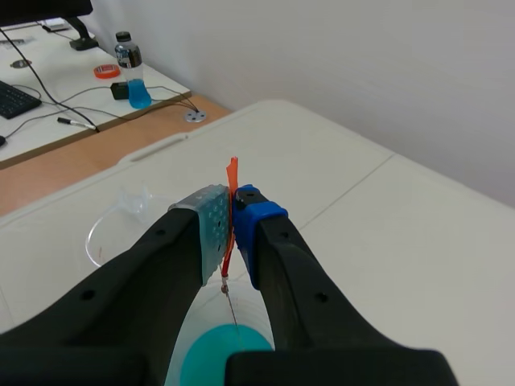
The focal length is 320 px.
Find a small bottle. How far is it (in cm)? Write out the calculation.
Location: (127, 51)
Edge pixels: (122, 32), (143, 107)
Span in pixels = √((143 - 122)² + (107 - 32)²) = 78 px
Real span ≈ 22.5 cm
Distance from the camera = focal length · real span / span in pixels = 320 · 22.5 / 78 = 92.3 cm
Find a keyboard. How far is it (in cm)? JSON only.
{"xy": [17, 102], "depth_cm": 99.0}
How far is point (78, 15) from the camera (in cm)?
117.5
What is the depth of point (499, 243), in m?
0.397
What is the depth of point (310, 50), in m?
0.696
